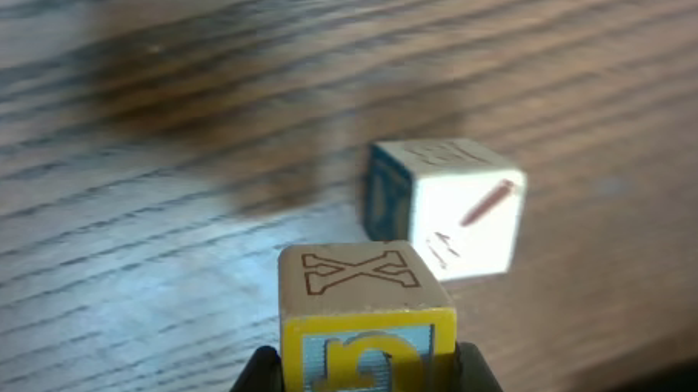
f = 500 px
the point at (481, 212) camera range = 13 cm
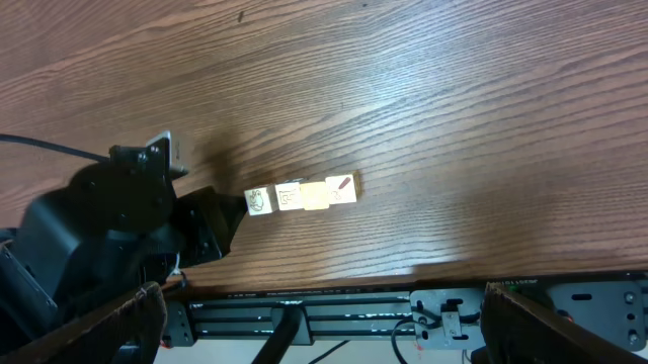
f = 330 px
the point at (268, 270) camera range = 43 cm
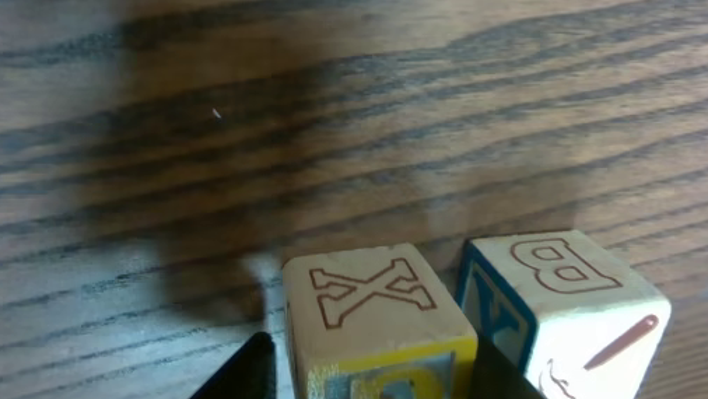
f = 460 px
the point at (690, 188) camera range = 12 cm
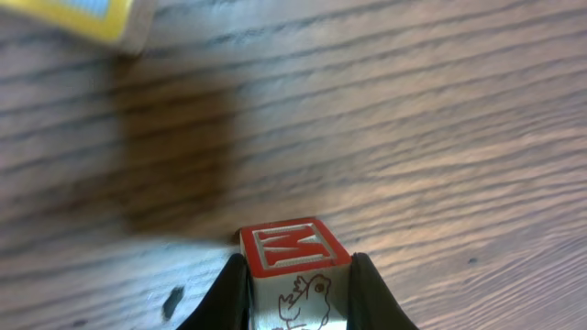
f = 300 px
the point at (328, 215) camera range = 12 cm
